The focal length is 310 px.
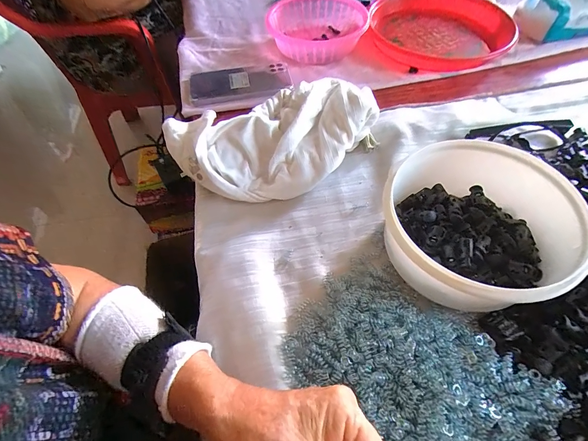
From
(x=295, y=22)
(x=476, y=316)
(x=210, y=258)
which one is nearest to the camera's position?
(x=476, y=316)

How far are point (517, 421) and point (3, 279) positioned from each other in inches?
15.19

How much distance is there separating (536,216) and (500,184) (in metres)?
0.047

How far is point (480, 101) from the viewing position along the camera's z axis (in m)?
0.458

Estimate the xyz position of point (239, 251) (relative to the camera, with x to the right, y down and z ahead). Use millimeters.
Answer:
(-59, 34, 331)

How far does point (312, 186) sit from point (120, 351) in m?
0.256

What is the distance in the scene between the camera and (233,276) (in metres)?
0.316

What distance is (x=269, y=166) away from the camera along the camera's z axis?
1.267ft

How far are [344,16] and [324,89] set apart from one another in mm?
321

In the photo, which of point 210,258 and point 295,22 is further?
point 295,22

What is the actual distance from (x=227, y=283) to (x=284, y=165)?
0.158 meters

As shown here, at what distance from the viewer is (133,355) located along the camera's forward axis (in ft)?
0.750

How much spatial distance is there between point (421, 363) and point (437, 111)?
1.148ft

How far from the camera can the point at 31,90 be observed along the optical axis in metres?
1.060

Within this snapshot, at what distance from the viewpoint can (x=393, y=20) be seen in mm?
619

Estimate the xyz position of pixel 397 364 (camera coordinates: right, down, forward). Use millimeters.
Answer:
(86, 119, 254)

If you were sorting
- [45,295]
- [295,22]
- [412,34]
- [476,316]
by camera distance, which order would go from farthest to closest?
[295,22] → [412,34] → [476,316] → [45,295]

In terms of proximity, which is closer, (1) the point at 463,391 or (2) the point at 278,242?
(1) the point at 463,391

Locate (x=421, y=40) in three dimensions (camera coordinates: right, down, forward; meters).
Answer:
(0.232, -0.329, 0.558)

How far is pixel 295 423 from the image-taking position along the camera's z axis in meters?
0.182

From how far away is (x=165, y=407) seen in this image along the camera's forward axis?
0.212m

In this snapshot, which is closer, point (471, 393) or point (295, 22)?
point (471, 393)

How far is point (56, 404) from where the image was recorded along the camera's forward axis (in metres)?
0.202
